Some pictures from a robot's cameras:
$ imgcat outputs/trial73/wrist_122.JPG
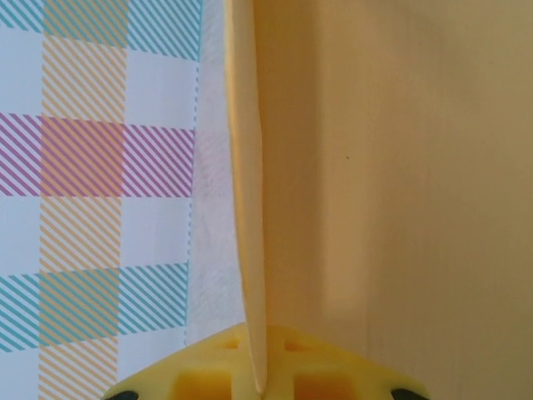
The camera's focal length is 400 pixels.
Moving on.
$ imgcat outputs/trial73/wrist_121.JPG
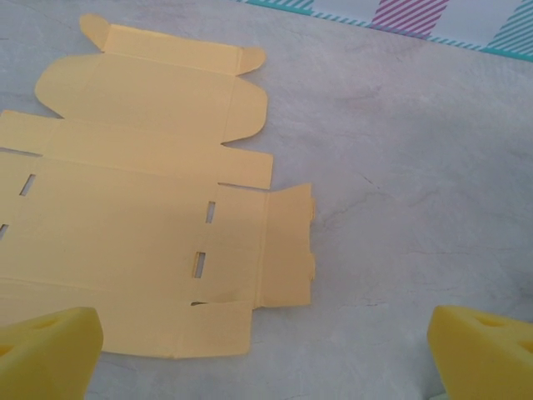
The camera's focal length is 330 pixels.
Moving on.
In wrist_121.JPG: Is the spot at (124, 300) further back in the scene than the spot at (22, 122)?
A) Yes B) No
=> B
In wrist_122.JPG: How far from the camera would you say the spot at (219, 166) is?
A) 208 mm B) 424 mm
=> B
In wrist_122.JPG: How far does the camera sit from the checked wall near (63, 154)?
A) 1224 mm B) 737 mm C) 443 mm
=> C
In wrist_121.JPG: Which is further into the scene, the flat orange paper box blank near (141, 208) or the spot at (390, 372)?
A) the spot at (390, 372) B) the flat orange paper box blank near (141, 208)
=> B
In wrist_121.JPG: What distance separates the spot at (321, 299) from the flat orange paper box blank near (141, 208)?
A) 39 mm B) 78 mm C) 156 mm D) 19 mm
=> C
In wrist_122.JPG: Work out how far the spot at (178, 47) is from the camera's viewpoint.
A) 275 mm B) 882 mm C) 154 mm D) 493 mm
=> D
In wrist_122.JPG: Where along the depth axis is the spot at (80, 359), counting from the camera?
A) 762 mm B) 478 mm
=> B
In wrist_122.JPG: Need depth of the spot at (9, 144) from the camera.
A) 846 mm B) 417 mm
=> B
